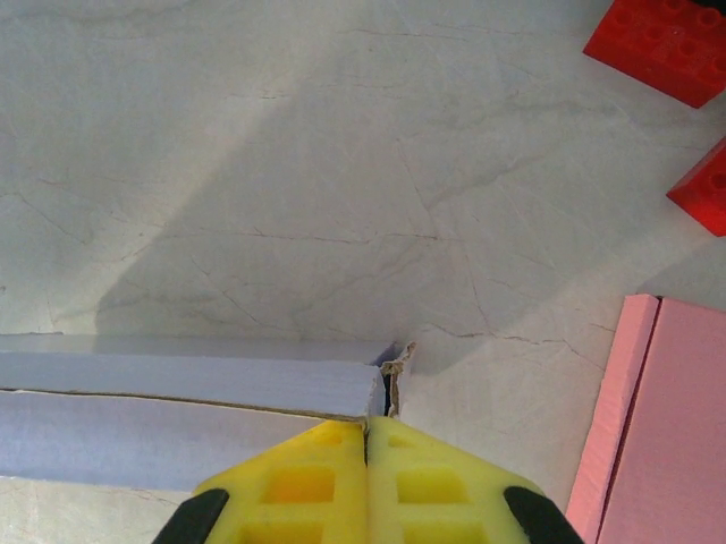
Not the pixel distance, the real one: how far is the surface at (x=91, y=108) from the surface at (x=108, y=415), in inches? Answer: 9.6
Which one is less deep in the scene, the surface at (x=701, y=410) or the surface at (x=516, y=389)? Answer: surface at (x=701, y=410)
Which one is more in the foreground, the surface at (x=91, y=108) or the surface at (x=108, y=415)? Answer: surface at (x=108, y=415)
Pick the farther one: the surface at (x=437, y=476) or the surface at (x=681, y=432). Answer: surface at (x=681, y=432)
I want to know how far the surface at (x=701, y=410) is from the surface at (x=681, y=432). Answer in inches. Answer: 0.5
